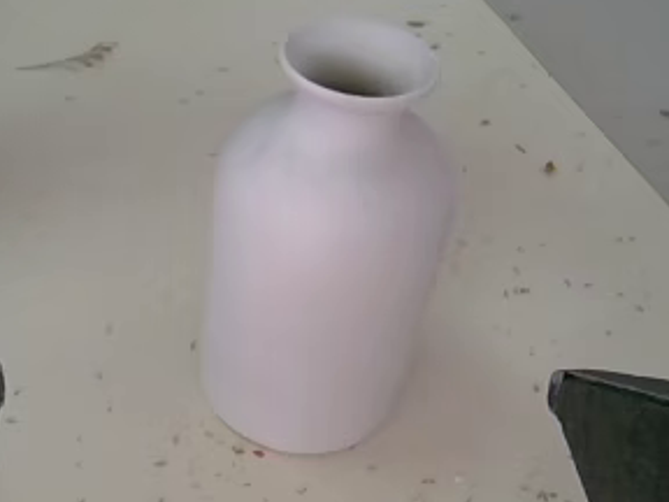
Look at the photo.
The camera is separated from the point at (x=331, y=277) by 0.27 m.
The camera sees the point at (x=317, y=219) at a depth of 0.27 m.
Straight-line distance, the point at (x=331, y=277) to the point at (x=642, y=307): 0.20 m.
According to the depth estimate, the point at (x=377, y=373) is 0.31 m from the camera.
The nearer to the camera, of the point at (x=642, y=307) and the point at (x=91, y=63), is the point at (x=642, y=307).
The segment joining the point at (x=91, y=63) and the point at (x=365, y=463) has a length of 0.29 m.
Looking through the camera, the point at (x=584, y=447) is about 0.10 m away.
